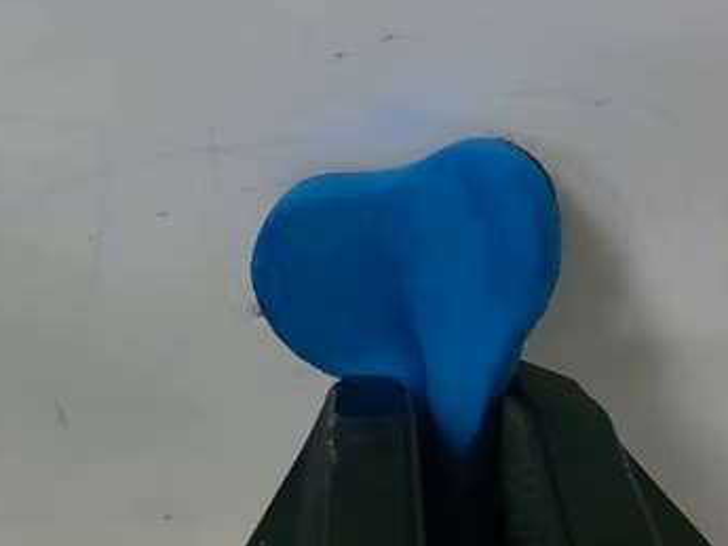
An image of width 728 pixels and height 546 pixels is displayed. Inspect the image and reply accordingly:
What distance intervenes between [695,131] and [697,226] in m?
0.01

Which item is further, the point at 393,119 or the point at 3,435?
the point at 3,435

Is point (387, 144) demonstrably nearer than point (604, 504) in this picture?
No

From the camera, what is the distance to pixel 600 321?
10.3 cm

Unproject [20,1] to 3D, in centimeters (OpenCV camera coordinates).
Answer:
(-3.6, -2.9, 8.7)

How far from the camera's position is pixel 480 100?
3.55 inches

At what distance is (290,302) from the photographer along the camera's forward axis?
0.09 m

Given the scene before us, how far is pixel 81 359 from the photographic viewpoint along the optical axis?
0.372ft

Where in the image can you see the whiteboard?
[1,106]

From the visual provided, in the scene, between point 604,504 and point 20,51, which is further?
point 20,51

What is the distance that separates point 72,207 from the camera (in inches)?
3.98

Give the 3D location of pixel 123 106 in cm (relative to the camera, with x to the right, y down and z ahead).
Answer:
(-2.7, -1.9, 9.4)

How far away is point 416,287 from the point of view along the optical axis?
87 millimetres

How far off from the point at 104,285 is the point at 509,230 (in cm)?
5.4

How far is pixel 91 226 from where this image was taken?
10.2cm

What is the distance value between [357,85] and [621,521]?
5.2cm

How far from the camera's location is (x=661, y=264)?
9.8cm
